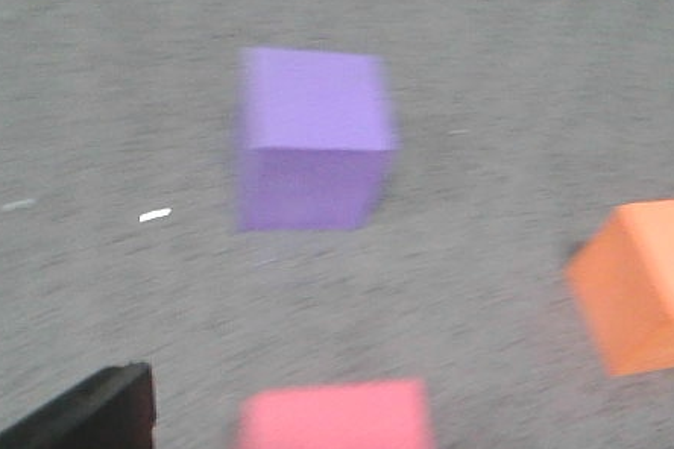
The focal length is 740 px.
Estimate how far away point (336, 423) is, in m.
0.251
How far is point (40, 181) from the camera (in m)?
0.344
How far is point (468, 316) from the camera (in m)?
0.362
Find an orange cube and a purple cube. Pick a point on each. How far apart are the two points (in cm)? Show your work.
Orange cube: at (670, 279), depth ≈ 33.0 cm
Purple cube: at (316, 135), depth ≈ 32.3 cm
Offset across the image ≈ 16.8 cm
Depth offset = 33.0 - 32.3 = 0.7 cm
Distance = √(offset across the image² + depth offset²) = √(16.8² + 0.7²) = 16.8 cm
